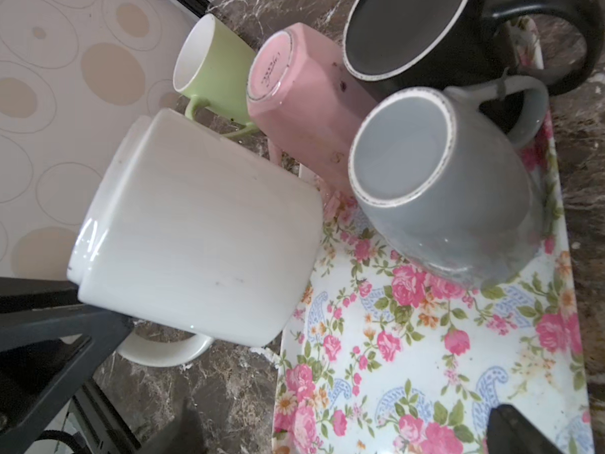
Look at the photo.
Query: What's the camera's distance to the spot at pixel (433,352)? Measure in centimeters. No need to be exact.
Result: about 20 cm
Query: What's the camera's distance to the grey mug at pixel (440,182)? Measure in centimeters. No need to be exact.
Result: about 12 cm
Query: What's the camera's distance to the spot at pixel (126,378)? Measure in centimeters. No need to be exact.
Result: about 54 cm
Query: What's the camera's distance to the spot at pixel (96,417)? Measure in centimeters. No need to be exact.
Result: about 57 cm
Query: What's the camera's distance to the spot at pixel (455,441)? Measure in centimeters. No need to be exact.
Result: about 18 cm
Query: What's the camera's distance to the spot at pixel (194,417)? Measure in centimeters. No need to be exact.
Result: about 10 cm
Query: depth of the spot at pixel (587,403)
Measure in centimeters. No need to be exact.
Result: about 13 cm
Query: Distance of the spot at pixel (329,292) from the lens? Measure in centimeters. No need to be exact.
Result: about 28 cm
